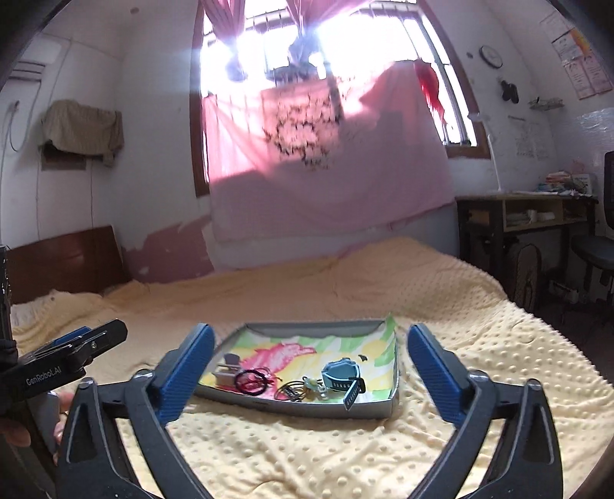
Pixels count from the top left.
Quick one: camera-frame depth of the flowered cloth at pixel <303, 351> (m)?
Approx. 0.450 m
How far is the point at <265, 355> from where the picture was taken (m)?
Approx. 0.455 m
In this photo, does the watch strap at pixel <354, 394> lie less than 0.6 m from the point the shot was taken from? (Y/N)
Y
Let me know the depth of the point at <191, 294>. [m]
Approx. 1.121 m
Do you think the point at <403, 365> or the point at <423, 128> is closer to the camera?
The point at <403, 365>
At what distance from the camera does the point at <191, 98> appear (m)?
Approx. 1.143 m
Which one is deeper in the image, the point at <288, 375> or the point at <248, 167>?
The point at <248, 167>
